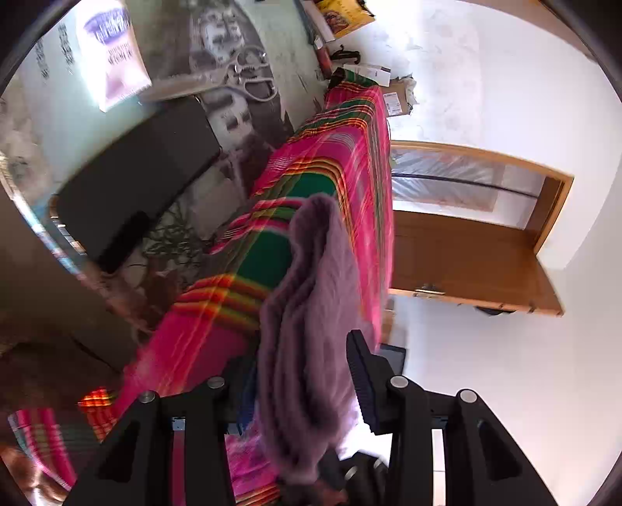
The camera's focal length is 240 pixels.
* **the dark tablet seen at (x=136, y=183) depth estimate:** 13.4 centimetres.
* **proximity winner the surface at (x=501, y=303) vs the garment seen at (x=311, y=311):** The garment seen at (x=311, y=311).
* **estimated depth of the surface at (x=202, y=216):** 21.5 centimetres.
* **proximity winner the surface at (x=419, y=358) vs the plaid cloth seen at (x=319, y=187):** The plaid cloth seen at (x=319, y=187).
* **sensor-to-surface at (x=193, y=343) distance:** 11.9 centimetres.
